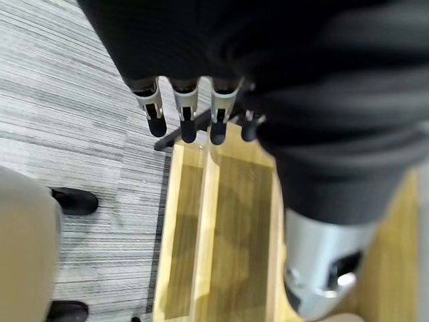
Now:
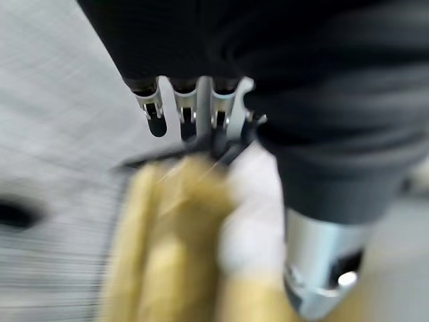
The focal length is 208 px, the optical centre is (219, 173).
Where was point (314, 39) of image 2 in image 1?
on the gripper
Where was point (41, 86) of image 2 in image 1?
[111, 68]
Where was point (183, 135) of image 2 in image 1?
on the gripper
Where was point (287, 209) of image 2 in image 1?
on the gripper
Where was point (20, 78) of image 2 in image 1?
[94, 63]
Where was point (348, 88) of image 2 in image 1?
on the gripper
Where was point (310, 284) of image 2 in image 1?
on the gripper
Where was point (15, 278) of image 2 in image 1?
[125, 224]
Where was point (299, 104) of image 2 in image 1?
on the gripper
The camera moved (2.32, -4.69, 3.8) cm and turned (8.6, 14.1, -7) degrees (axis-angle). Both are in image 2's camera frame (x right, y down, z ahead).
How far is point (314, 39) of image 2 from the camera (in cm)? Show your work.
In image 1: it moves with the camera, so can't triangulate
Depth by eye ≈ 3.8 cm
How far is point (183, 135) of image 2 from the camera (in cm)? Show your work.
In image 1: it moves with the camera, so can't triangulate
Depth by eye ≈ 18.5 cm
